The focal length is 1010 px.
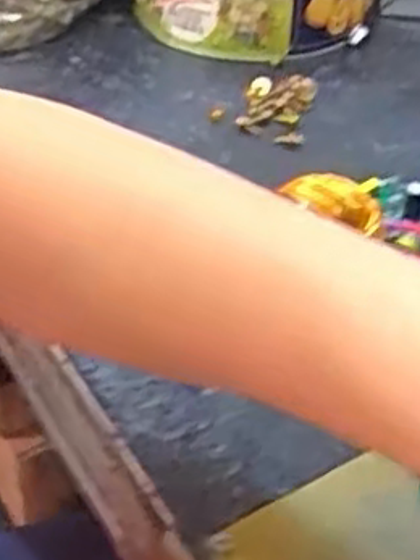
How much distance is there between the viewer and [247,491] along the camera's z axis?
1.169 feet

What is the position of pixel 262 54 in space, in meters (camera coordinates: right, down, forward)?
(0.030, -0.130, 0.580)

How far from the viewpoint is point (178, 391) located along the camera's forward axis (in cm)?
39.0

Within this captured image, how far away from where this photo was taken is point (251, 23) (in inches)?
22.29

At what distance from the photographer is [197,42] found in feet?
1.927

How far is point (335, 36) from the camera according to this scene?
59.4 cm

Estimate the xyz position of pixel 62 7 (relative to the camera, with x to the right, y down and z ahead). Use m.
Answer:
(-0.089, -0.164, 0.598)

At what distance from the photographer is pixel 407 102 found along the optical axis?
0.545 meters

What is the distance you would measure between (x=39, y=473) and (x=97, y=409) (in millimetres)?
778

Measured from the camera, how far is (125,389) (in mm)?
392

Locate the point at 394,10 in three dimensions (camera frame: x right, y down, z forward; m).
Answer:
(0.113, -0.166, 0.622)

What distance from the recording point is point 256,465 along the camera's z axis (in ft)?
1.197

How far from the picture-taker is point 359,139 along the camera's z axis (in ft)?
1.712
